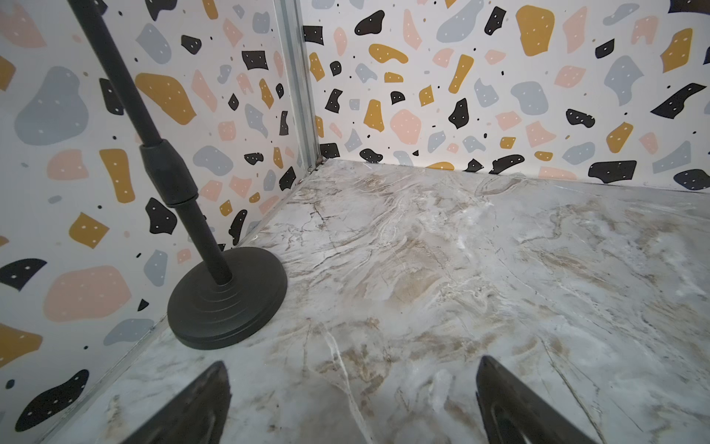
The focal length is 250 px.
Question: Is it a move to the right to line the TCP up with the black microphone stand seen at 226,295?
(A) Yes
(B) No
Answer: B

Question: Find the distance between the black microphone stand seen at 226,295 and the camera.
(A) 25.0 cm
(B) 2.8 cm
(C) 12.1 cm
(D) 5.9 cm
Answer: A

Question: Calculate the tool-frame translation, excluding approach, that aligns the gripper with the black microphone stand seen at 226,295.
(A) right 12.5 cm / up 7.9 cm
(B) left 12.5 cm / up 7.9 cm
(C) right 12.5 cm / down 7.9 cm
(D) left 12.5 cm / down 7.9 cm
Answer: D

